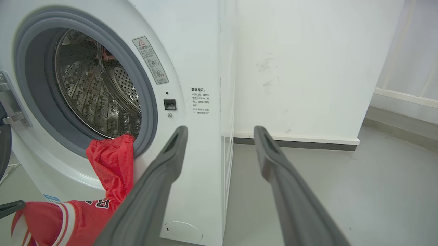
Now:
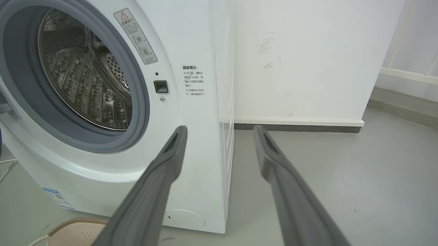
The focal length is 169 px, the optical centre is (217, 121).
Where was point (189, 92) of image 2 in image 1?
[196, 111]
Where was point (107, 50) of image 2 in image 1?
[117, 65]
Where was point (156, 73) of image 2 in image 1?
[167, 93]
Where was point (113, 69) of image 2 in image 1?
[120, 81]
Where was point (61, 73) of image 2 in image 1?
[71, 84]
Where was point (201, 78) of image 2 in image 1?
[207, 99]
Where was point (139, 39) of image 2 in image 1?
[153, 62]
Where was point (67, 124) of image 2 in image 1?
[76, 133]
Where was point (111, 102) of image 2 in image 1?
[115, 113]
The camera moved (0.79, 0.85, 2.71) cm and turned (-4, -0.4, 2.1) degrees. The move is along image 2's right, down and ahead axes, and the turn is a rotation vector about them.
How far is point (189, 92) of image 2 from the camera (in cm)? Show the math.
Same point in image 1: (196, 111)
Lens distortion: small
Without the rotation = (196, 111) rotated by (4, 0.4, -2.1) degrees = (196, 100)
Disparity in y = 100 - 92 = 8 px, too small to triangulate
Depth by eye: about 26.9 cm
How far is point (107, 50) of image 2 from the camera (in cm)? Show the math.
Same point in image 1: (117, 65)
Lens distortion: small
Without the rotation = (117, 65) rotated by (4, 0.4, -2.1) degrees = (114, 56)
Disparity in x = 114 - 107 = 7 px, too small to triangulate
Depth by eye: about 66.6 cm
